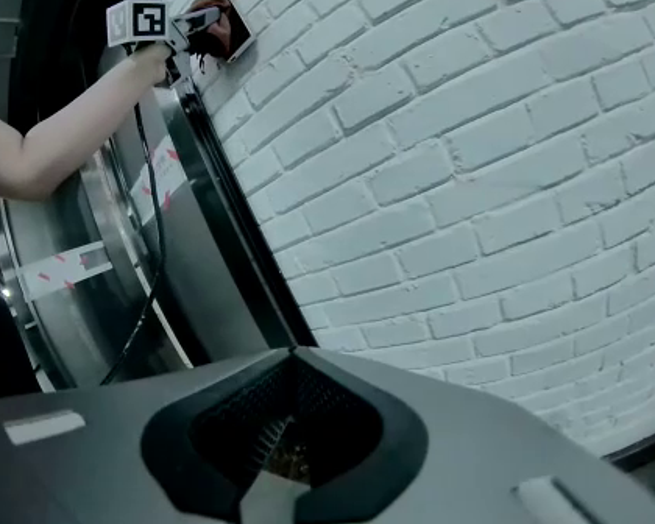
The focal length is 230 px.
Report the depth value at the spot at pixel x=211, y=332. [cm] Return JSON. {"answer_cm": 99.7}
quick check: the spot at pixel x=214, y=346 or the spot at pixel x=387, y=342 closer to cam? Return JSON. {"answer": "spot at pixel x=387, y=342"}
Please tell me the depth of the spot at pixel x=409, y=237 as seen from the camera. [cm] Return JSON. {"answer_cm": 35.7}
